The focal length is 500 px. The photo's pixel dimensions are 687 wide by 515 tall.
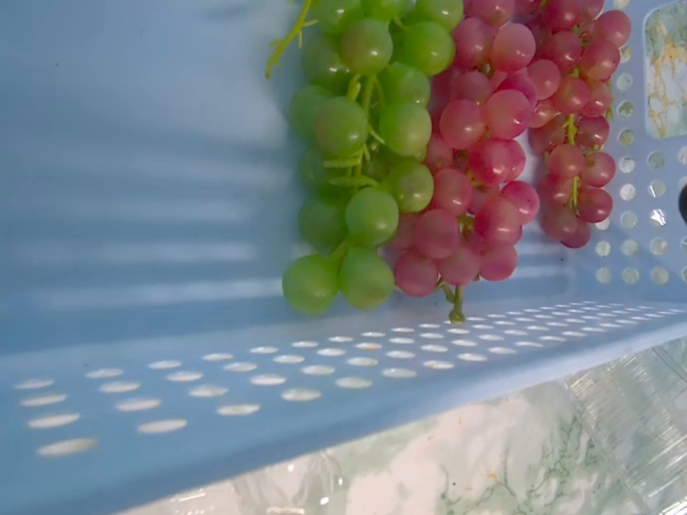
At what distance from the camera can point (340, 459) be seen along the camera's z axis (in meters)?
0.199

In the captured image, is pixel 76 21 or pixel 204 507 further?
pixel 204 507

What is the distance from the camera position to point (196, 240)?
0.166 m

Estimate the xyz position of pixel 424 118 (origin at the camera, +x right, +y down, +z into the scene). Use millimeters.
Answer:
(29, -47, 178)

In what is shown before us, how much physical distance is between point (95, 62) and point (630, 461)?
15.17 inches

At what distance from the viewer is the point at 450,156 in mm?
199

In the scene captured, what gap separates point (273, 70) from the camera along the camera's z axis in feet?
0.600

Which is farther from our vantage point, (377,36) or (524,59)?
(524,59)

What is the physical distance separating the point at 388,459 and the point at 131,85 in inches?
6.55

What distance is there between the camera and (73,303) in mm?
144

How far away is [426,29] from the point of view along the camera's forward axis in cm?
18.2

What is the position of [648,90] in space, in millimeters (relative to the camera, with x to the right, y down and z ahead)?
(172, -88, 275)

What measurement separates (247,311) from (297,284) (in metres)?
0.020

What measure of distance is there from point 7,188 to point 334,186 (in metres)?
0.100

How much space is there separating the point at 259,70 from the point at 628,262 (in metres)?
0.232

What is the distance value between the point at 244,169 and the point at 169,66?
0.038 meters

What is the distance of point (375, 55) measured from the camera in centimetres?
17.2

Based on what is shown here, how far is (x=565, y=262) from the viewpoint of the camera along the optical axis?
30.6 centimetres

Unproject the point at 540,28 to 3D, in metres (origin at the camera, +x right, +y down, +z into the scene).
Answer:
(0.100, -0.108, 0.249)

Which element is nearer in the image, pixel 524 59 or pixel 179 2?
pixel 179 2

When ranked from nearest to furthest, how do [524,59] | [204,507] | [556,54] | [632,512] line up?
[204,507] < [524,59] < [556,54] < [632,512]

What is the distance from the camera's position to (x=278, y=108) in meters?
0.184

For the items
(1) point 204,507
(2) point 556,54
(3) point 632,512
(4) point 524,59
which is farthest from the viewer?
(3) point 632,512
